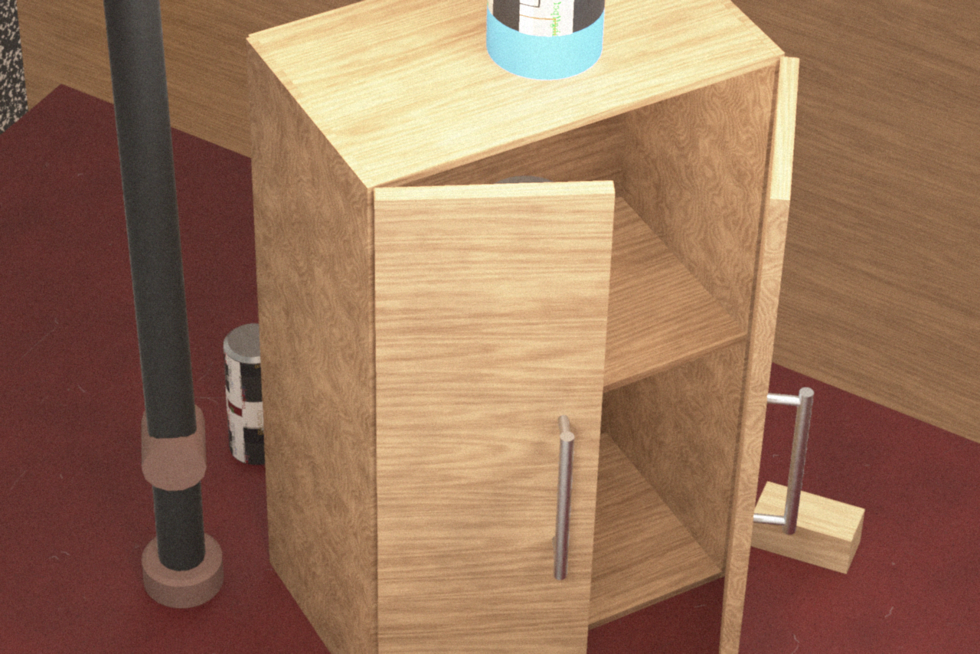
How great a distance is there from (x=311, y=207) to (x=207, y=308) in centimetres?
66.5

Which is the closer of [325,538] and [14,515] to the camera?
[325,538]

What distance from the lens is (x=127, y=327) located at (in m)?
2.767

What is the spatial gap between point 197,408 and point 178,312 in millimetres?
149

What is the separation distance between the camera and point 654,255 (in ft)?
7.923

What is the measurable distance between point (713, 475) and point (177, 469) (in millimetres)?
465

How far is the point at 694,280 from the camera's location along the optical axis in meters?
2.391

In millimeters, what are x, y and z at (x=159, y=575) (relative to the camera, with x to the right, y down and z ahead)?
(-286, 215, 2474)

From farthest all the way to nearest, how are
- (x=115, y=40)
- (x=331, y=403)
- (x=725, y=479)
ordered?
1. (x=725, y=479)
2. (x=331, y=403)
3. (x=115, y=40)

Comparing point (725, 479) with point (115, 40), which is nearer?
point (115, 40)

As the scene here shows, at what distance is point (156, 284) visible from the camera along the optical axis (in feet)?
7.418

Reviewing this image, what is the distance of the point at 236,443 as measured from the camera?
2.614 metres

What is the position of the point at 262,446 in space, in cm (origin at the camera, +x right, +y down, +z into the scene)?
(-20.7, 10.9, 260.8)

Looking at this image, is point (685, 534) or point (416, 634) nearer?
point (416, 634)

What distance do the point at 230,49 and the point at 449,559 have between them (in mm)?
2307

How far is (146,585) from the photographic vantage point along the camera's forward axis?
2.495 m

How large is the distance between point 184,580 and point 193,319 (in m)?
0.381

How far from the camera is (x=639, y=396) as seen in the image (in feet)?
8.425

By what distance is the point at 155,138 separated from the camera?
2168 millimetres

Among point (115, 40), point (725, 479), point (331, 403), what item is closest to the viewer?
point (115, 40)

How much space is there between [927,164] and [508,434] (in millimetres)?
2216

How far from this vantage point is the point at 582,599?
90.90 inches

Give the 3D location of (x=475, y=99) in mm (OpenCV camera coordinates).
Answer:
(-10, -168, 2108)
